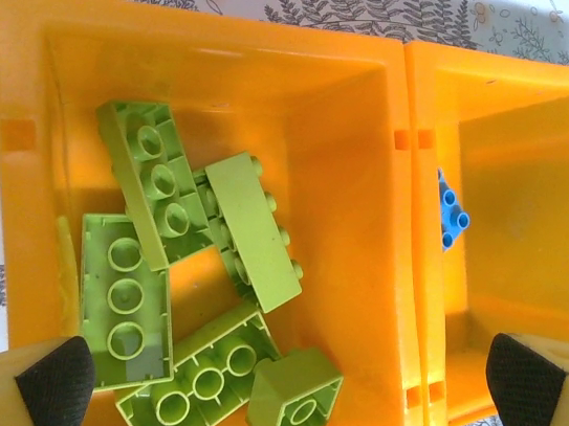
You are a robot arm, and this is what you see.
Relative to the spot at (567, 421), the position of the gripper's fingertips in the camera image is higher.
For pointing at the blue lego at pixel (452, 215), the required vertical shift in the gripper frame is down.
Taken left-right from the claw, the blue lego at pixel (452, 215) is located 9 cm to the right.
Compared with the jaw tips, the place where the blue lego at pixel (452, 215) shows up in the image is higher.
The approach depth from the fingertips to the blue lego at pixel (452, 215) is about 13 cm.
